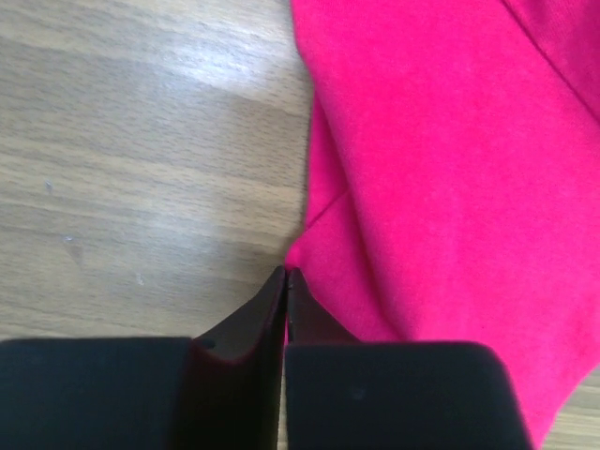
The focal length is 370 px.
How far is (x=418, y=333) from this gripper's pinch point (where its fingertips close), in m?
0.060

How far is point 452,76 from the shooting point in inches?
5.16

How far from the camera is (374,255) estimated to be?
0.143 metres

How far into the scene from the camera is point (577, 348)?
6.65 inches

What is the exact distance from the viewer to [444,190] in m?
0.141

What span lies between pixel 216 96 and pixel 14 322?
0.125 meters

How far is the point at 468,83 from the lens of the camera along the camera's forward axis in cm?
13.2

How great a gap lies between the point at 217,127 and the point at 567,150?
0.135 meters

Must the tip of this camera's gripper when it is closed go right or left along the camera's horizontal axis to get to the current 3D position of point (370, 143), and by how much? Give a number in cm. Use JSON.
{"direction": "right", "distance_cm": 3.1}

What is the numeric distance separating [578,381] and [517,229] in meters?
0.090

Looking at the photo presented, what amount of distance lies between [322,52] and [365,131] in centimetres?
3.1

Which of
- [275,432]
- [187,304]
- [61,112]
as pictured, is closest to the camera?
[275,432]

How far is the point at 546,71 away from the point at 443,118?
0.041m

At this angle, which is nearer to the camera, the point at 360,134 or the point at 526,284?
the point at 360,134

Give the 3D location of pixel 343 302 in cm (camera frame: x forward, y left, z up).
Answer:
(15.3, -1.7, -3.0)

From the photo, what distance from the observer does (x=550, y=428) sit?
18.9cm

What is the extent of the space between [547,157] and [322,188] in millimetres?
89

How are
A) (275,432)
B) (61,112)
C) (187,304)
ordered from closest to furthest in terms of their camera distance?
(275,432), (61,112), (187,304)

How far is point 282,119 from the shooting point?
0.135m

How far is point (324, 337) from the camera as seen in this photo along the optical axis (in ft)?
0.261

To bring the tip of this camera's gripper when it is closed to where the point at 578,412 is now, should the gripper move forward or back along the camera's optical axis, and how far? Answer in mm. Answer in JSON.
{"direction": "forward", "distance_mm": 39}

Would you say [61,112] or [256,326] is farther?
[61,112]

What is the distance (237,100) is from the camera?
13.2cm

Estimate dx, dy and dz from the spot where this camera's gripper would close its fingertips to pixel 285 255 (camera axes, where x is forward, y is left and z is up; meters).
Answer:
(0.001, 0.001, 0.008)

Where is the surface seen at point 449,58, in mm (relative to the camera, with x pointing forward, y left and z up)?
(129, -52, 61)

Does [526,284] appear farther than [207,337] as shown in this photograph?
Yes

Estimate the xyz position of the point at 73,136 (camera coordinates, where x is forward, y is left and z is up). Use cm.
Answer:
(13.1, 8.3, 3.4)
